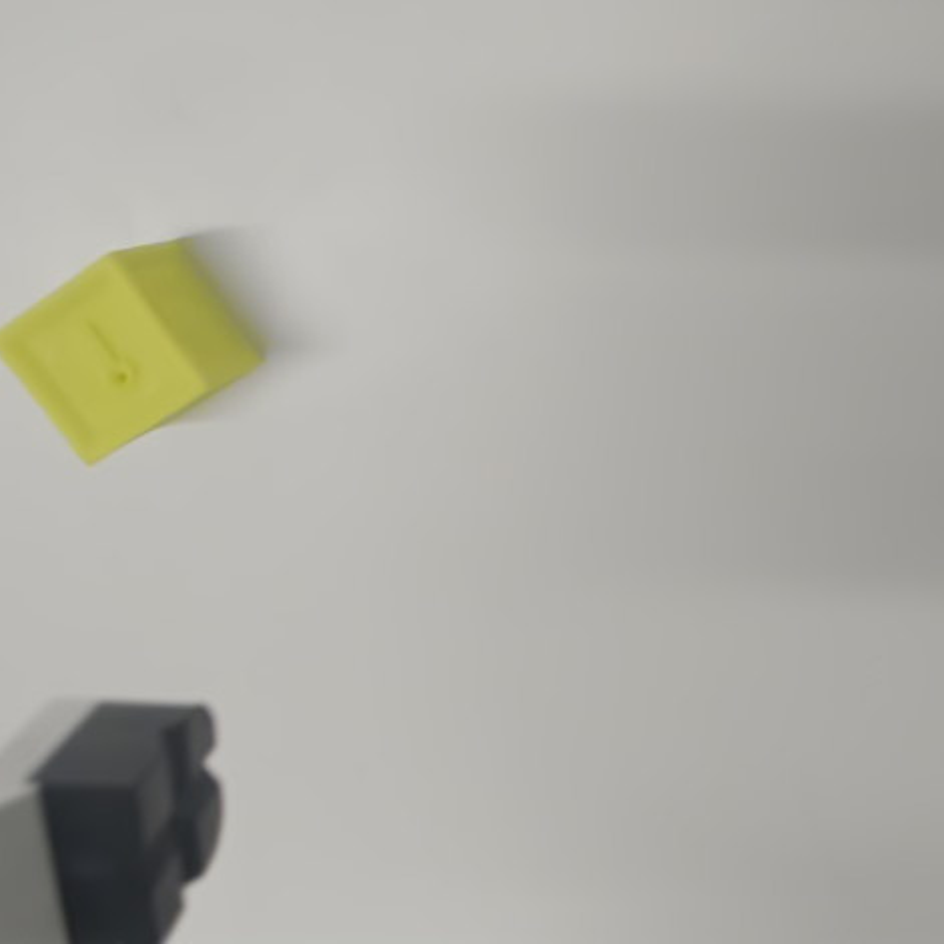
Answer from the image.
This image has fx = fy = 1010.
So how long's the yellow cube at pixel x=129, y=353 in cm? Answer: 7.7 centimetres
